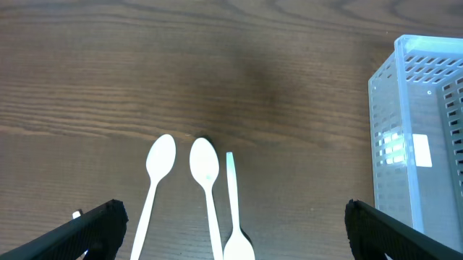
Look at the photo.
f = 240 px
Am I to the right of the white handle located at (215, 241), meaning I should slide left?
Yes

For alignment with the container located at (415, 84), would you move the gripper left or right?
Right

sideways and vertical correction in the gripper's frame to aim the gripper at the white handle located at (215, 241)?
2.1 cm to the left / 18.2 cm down

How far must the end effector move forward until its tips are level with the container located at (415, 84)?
27.0 cm

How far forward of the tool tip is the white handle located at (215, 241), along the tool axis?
13.1 cm

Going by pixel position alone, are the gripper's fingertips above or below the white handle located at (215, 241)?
Above

